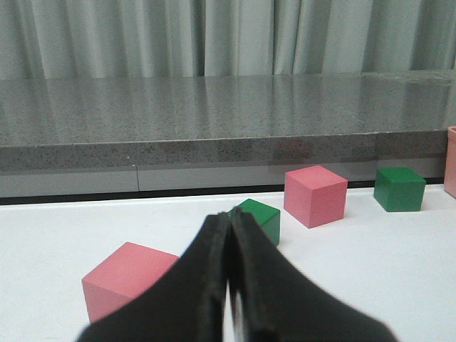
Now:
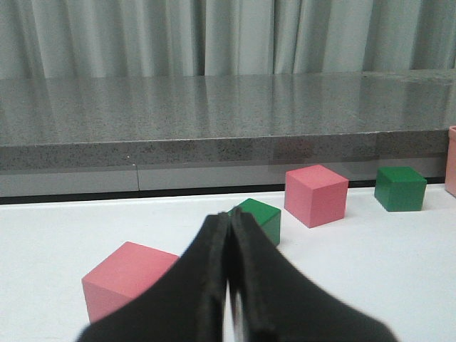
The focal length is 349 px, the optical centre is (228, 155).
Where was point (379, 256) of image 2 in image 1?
[378, 256]
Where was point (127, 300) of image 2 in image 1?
[127, 300]
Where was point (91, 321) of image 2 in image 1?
[91, 321]
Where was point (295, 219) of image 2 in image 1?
[294, 220]
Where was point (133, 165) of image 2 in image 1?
[133, 166]
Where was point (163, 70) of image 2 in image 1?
[163, 71]
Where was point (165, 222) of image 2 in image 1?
[165, 223]
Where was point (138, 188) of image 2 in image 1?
[138, 189]
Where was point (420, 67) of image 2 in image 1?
[419, 67]
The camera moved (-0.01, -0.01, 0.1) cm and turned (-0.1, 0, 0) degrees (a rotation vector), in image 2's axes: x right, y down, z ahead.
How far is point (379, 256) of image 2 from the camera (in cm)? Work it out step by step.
Match in image 1: (378, 256)
Lens distortion: small
With the camera's turn undone = (378, 256) rotated by (0.1, 0, 0) degrees = (378, 255)
Disparity in x = 378 - 379 = -1 px, too small to triangulate
Depth by eye ≈ 41.4 cm
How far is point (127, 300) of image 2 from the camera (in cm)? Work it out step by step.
Match in image 1: (127, 300)
Lens distortion: small
With the camera's turn undone = (127, 300) rotated by (0.1, 0, 0) degrees = (127, 299)
Disparity in y = 299 - 300 = -1 px, too small to triangulate
Depth by eye ≈ 28.6 cm
